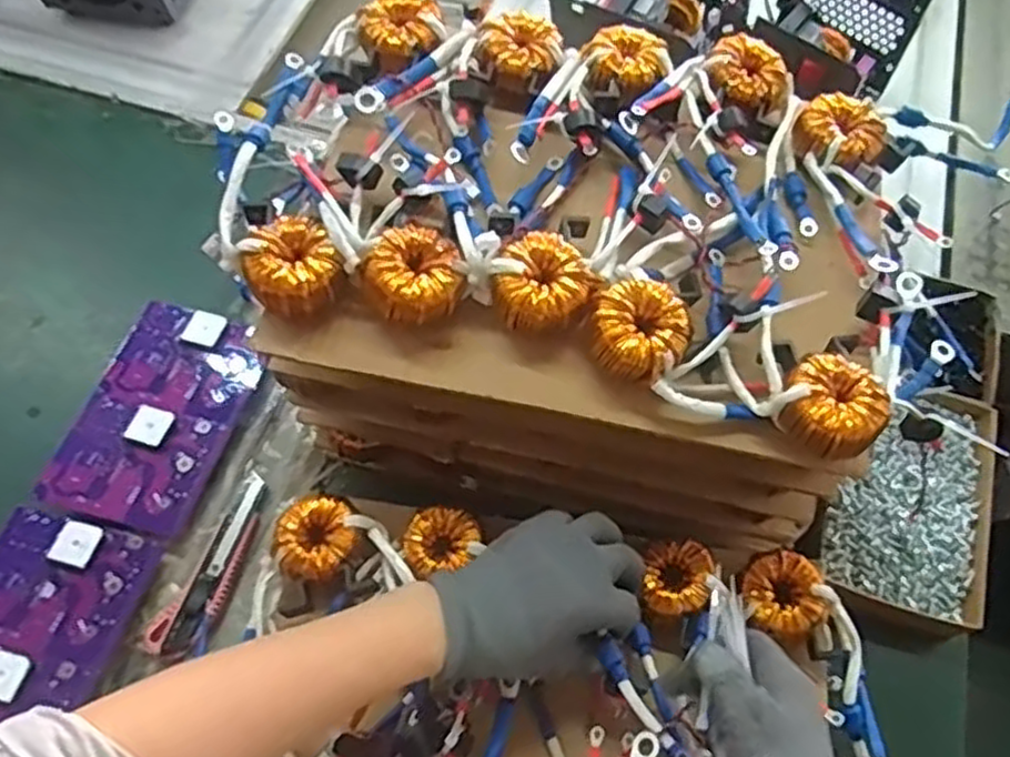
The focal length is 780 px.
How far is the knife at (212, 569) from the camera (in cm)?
63.5
